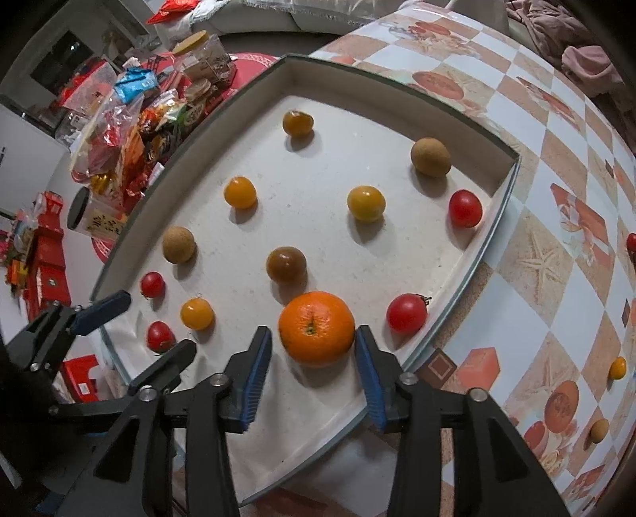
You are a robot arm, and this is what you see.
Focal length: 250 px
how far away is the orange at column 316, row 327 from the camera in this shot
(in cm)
Roughly 10.7 centimeters from the viewpoint.
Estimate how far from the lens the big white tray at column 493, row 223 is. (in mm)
Depth: 100 millimeters.
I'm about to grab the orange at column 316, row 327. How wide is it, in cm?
Close to 3.7 centimeters.
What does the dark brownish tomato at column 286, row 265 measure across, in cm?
Around 2.3 centimeters, I'd say.
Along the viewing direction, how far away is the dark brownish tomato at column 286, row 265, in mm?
Close to 129 millimeters.
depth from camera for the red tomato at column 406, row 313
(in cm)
I'd estimate 11.4 centimeters.
